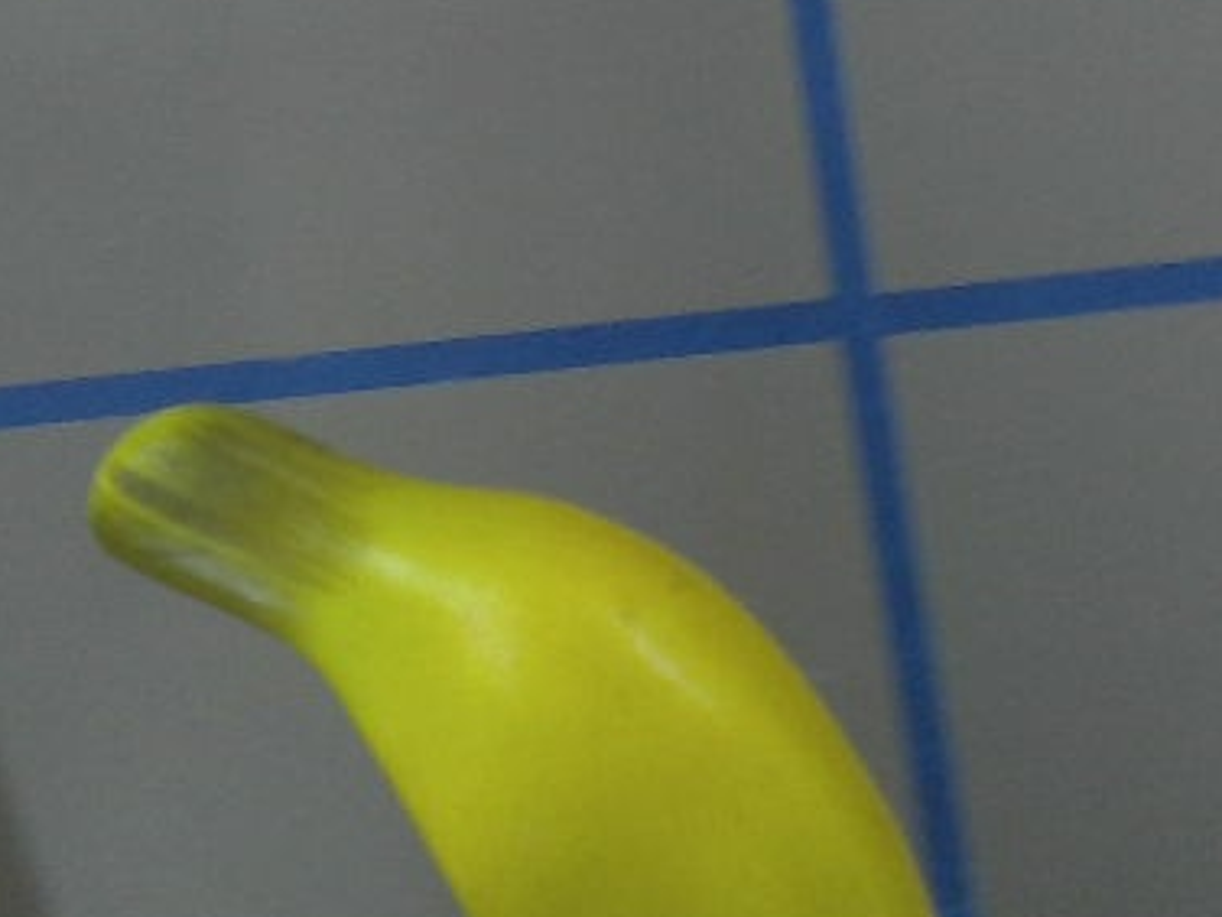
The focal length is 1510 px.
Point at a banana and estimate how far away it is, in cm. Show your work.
Position in the image: (664, 837)
Opposite edges: (434, 854), (740, 607)
Apparent size = √((740 - 434)² + (854 - 607)²) = 393 px
Real size ≈ 3.4 cm
Depth = focal length × real size / apparent size = 1510 × 3.4 / 393 = 13.1 cm
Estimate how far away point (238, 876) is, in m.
0.346
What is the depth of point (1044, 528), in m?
0.346
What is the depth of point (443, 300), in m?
0.349
